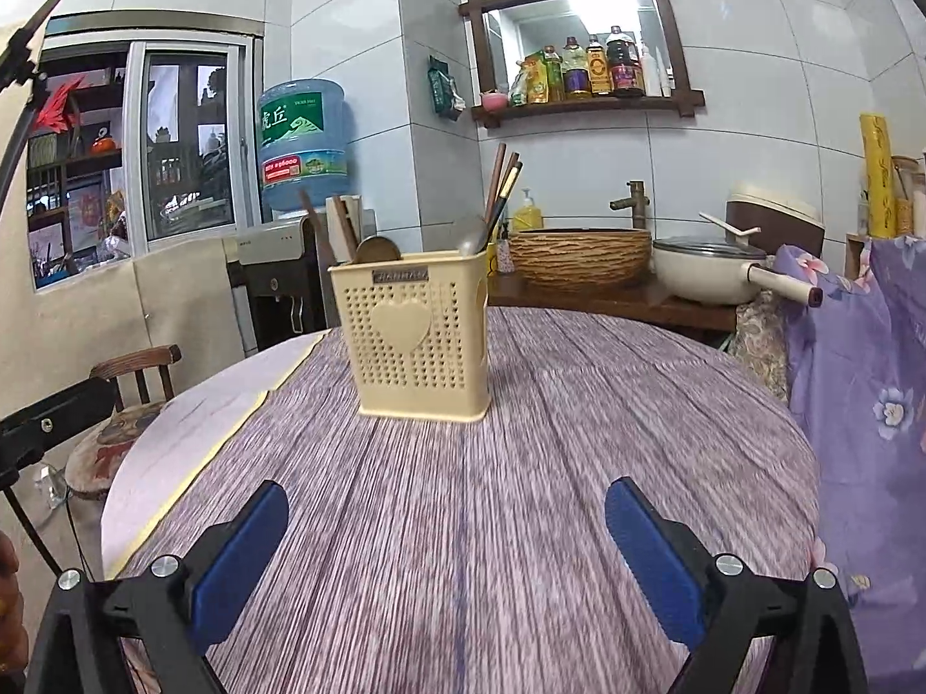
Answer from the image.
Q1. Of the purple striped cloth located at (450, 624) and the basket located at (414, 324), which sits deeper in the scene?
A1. the basket

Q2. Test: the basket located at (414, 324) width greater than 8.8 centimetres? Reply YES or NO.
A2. YES

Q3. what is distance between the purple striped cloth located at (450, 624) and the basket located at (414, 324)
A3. 24.4 centimetres

